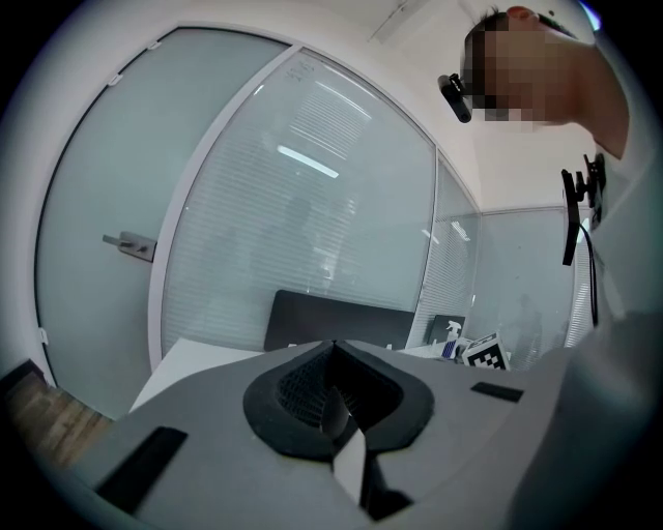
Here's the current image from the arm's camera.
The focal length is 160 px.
**Question:** Pixel <385, 345> is how far from the camera?
[A] 37.1 cm [B] 160.6 cm [C] 17.8 cm [D] 77.2 cm
**Answer:** D

**Question:** Pixel <324, 136> is how far from the camera?
[A] 85.0 cm [B] 39.6 cm [C] 27.0 cm [D] 58.0 cm
**Answer:** D

**Question:** Pixel <404, 332> is how far from the camera?
[A] 84.0 cm [B] 45.7 cm
**Answer:** A

**Question:** Pixel <394, 311> is how far from the camera?
[A] 77.3 cm [B] 44.6 cm
**Answer:** A

**Question:** Pixel <425, 134> is how far from the camera?
[A] 95.0 cm [B] 362.5 cm [C] 232.0 cm [D] 148.5 cm
**Answer:** A

